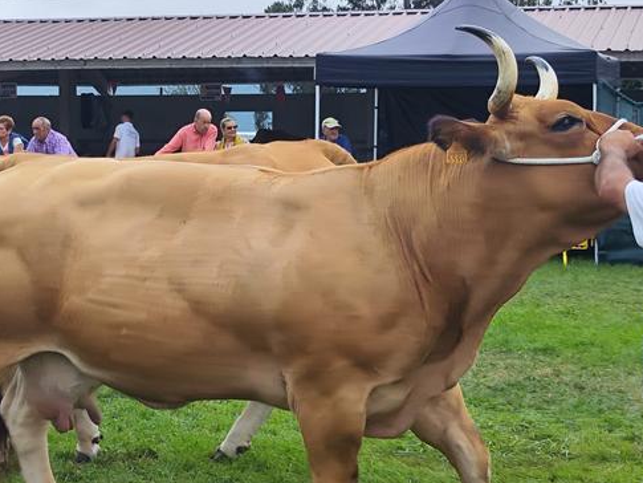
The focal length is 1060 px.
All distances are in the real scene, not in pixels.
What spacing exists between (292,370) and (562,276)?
30.7 feet

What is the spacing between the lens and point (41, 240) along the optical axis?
4.17 m

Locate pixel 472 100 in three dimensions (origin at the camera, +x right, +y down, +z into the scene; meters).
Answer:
(2.44, -2.29, 17.30)

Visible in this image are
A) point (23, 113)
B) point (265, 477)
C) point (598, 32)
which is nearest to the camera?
point (265, 477)

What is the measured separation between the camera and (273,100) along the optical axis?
23.5m

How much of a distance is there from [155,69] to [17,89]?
447cm

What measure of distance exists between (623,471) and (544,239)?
2322 mm

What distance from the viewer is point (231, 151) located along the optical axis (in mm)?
5945

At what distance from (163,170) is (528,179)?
56.6 inches

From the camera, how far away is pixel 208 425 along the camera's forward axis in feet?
21.2

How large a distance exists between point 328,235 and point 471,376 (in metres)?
4.06

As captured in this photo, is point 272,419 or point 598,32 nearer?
point 272,419

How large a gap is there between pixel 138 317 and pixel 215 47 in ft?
54.3

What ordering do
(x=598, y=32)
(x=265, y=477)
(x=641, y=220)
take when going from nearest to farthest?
1. (x=641, y=220)
2. (x=265, y=477)
3. (x=598, y=32)

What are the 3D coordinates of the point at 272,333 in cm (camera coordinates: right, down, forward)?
(-18, 34, 385)

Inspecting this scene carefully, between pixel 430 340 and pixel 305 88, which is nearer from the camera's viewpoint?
pixel 430 340

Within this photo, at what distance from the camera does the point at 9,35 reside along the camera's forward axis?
75.0 ft

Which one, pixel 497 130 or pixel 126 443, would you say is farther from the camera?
pixel 126 443

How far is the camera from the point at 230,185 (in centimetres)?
413

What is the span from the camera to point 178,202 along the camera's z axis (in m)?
4.12

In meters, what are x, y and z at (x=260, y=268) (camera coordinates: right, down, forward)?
(-0.22, 0.10, 3.86)

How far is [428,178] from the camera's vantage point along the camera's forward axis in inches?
158

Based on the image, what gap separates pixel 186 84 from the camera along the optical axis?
2387cm
